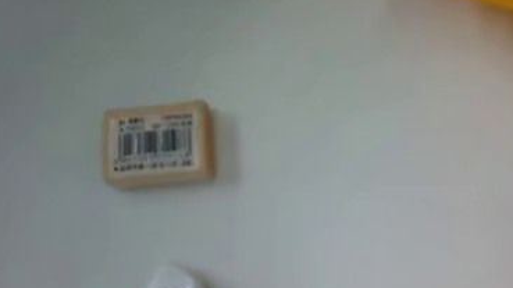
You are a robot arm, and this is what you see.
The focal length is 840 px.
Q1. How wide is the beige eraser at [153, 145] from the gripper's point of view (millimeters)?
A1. 23 mm

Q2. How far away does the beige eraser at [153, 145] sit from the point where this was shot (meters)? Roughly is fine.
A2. 0.24 m

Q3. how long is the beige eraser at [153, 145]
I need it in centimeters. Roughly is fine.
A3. 3 cm

